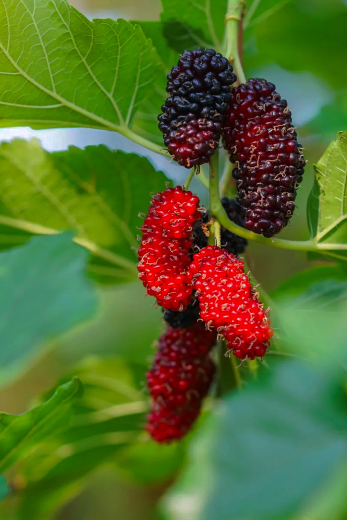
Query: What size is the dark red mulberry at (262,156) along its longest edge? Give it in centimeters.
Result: I'd guess 3.1 cm.
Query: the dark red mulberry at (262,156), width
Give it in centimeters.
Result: Around 1.4 cm across.
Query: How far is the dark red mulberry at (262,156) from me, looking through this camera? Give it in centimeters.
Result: I'd estimate 15.9 cm.
